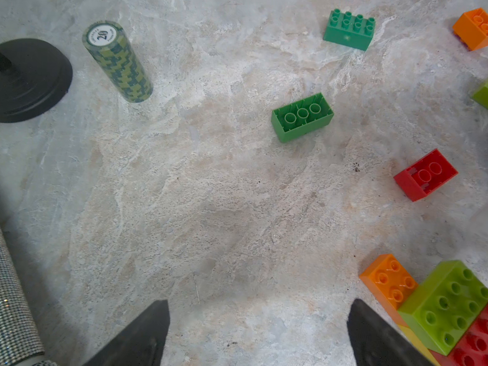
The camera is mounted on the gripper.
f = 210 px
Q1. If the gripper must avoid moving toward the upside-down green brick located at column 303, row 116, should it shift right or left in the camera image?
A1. left

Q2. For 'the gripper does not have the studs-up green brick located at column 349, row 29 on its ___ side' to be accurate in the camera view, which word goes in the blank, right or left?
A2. left

